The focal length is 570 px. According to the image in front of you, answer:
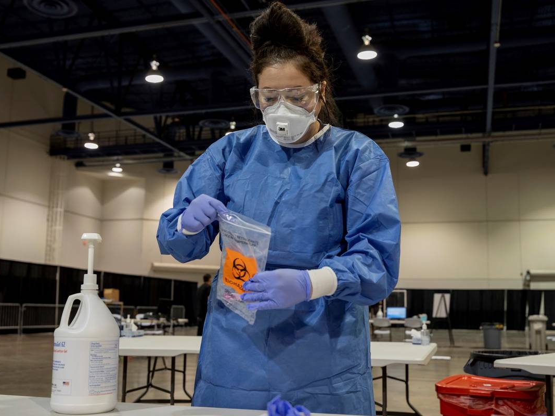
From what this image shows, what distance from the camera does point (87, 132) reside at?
835 inches

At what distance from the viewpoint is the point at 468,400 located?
3277 mm

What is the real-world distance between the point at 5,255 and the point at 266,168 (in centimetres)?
1773

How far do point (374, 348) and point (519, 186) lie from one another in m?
17.5

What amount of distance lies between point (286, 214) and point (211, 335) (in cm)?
34

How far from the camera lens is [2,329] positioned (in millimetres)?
14353

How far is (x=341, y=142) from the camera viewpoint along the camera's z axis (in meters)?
1.47

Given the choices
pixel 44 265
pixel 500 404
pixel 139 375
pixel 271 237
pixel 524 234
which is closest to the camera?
pixel 271 237

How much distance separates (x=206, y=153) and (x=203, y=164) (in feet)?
0.15

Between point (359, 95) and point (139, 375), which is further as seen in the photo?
point (359, 95)

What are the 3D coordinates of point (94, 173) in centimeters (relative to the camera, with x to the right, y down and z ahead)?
(-679, -127, 2127)

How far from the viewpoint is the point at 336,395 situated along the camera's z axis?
1288mm

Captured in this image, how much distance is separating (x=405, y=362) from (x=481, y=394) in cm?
45

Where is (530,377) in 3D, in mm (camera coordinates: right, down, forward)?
(1743, 1169, 3902)

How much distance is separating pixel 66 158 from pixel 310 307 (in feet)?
65.3

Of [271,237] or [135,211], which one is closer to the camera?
[271,237]

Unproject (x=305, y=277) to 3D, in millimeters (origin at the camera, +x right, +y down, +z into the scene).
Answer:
(57, 144, 1173)

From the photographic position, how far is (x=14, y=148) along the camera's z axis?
58.4 ft

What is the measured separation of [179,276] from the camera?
72.1ft

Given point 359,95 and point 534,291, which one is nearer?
point 359,95

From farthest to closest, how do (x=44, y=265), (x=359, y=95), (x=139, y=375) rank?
1. (x=44, y=265)
2. (x=359, y=95)
3. (x=139, y=375)

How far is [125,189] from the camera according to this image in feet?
71.8

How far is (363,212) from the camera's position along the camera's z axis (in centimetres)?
133
